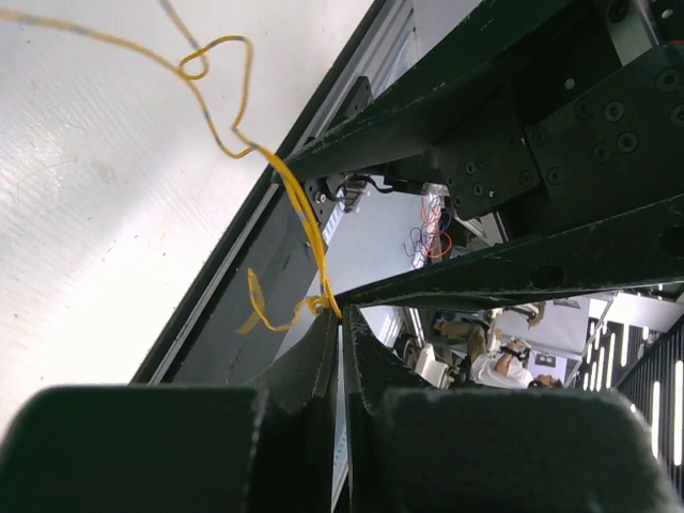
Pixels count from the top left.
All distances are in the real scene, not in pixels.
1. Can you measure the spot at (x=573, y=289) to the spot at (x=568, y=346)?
4479 mm.
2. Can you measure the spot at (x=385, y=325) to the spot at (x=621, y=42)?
746 mm.
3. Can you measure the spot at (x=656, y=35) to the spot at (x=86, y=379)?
334 mm.
